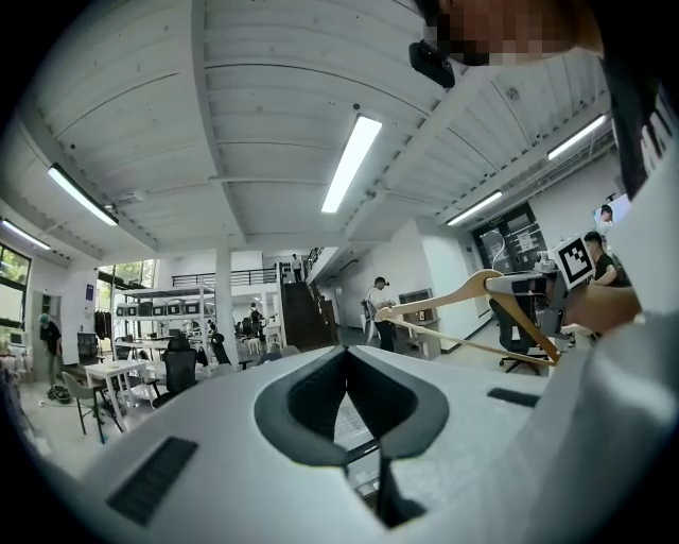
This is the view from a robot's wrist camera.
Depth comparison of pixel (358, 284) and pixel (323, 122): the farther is pixel (358, 284).
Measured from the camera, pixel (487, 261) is 12 feet away.
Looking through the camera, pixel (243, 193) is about 6 feet away.
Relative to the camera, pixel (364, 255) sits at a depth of 15 feet.
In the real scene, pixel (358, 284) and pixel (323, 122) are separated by 15 feet, point to point.
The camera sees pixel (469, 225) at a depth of 12 feet.
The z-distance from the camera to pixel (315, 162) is 5 feet.
